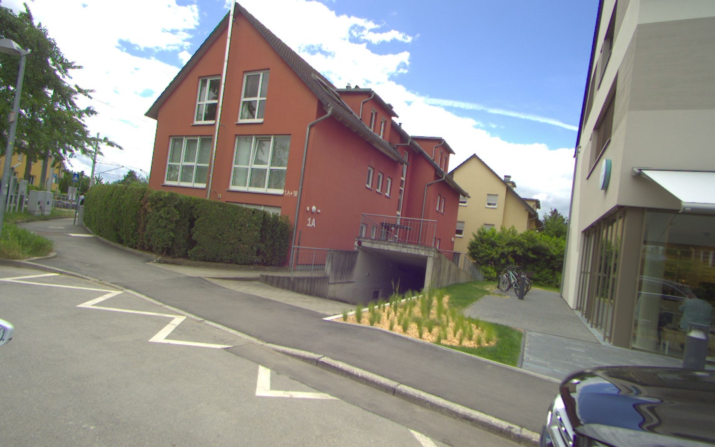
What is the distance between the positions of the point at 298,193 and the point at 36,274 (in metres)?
8.05

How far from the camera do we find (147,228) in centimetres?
1053

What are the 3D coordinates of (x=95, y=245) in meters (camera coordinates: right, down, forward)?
(-8.03, 0.35, 11.18)

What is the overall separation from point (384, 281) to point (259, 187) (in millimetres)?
6991

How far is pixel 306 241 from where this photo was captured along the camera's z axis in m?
13.8

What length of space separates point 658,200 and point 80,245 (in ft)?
46.9

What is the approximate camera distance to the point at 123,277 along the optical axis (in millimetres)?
7646

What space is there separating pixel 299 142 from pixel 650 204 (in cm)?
1069

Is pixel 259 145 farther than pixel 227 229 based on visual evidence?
Yes

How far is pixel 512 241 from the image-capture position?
27.2 meters

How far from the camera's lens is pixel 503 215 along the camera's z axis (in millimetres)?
32478

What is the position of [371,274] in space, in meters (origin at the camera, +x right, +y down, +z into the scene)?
(0.53, 1.71, 15.83)

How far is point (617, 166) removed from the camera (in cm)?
783

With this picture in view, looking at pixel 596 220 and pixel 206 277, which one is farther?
pixel 596 220

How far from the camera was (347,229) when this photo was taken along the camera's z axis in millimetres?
16494

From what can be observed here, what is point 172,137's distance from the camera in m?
17.2

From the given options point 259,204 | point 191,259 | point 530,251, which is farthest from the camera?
point 530,251

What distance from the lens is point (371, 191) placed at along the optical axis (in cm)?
1815

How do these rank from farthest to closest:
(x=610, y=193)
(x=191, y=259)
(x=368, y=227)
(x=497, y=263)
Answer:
(x=497, y=263), (x=368, y=227), (x=191, y=259), (x=610, y=193)

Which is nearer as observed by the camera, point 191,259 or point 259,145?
point 191,259

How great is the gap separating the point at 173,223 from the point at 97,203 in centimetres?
519

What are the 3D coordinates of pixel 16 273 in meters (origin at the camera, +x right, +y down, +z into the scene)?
(-6.17, 0.70, 6.62)

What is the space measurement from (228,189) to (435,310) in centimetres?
1040
